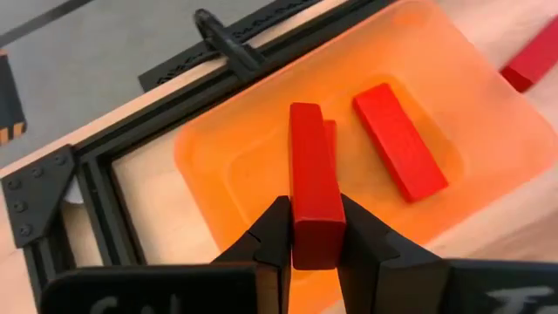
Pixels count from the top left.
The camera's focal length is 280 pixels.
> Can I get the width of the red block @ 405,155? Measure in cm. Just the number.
3.1
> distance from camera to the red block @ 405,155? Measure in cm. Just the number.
20.4
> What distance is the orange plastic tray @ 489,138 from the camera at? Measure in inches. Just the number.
8.5
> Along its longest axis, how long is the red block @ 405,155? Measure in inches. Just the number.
3.5
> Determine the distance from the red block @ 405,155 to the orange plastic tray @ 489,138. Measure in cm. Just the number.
7.2
